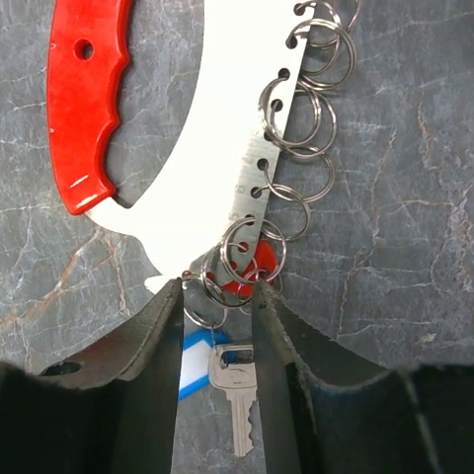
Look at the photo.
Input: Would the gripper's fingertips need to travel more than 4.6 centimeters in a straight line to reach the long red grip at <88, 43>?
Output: Yes
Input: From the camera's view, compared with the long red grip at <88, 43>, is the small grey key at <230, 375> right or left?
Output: right
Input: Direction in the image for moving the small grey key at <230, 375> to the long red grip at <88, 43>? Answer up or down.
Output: up
